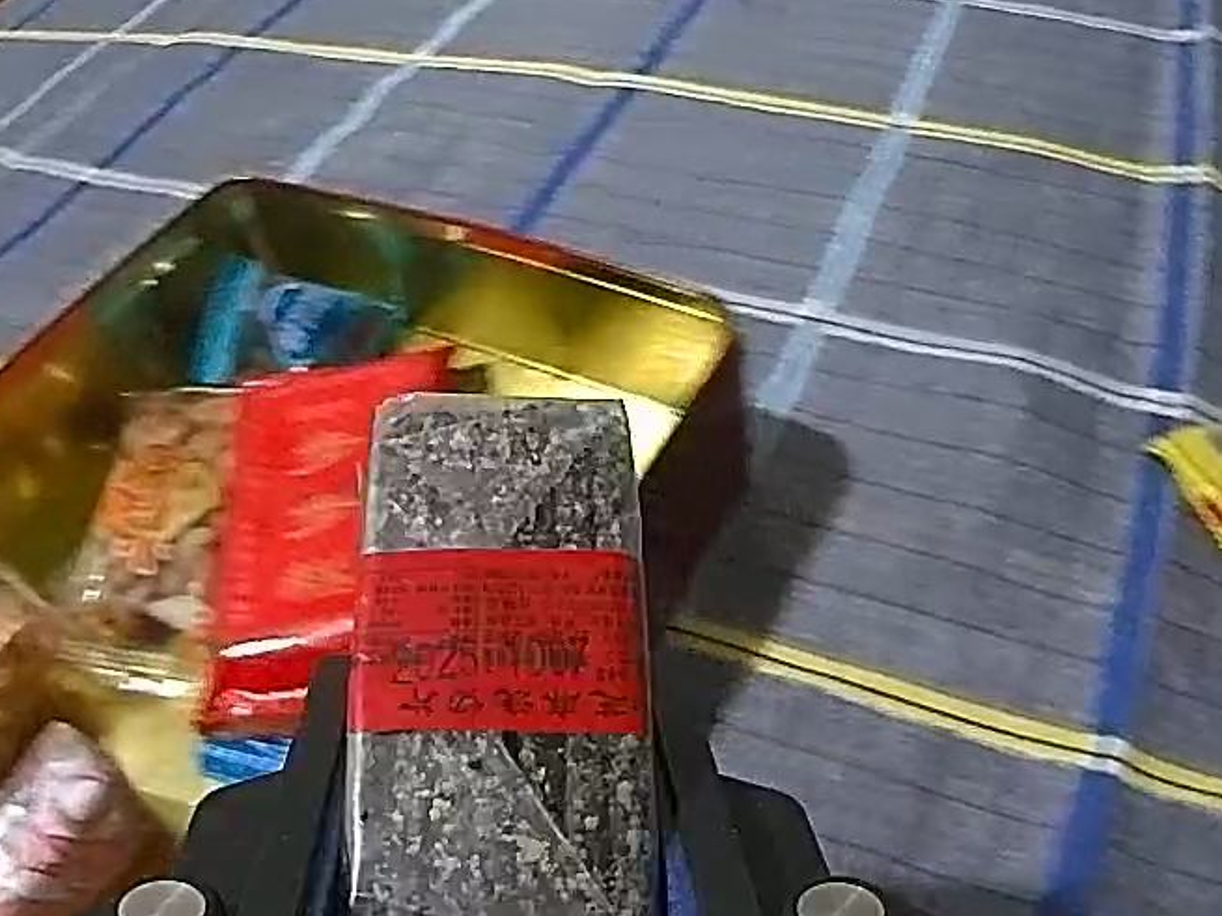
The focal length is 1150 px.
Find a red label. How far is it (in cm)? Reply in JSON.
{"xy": [461, 640], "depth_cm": 10.1}
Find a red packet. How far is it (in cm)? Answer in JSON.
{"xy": [305, 430], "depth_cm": 28.7}
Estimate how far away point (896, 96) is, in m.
0.397
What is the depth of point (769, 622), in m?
0.255
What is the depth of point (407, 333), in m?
0.350
